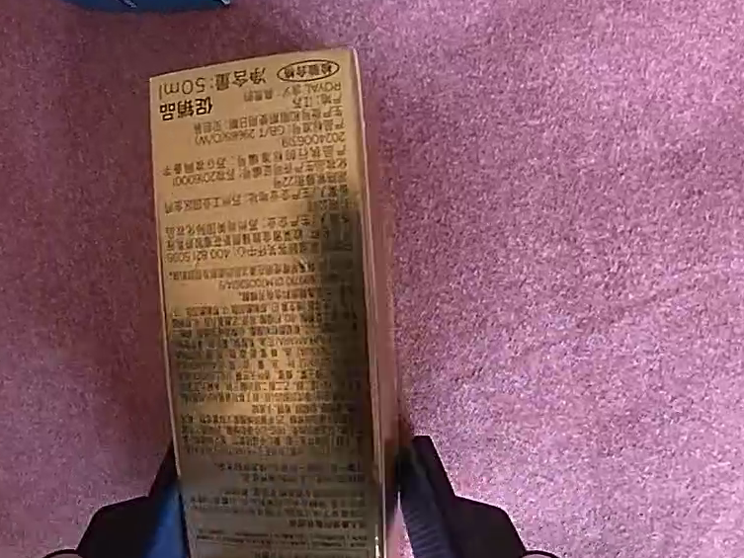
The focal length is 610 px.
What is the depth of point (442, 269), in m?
0.109
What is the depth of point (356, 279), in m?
0.093
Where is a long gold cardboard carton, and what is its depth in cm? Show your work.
Pixel: (271, 332)
Edges: (168, 402), (390, 384)
Apparent size = √((390 − 168)² + (402 − 384)²) = 223 px
Physical size ≈ 3.7 cm
Distance = focal length × physical size ÷ apparent size = 610 × 3.7 ÷ 223 = 10.1 cm
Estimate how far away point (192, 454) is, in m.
0.101
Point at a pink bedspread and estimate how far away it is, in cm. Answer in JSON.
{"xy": [696, 233], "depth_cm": 9.5}
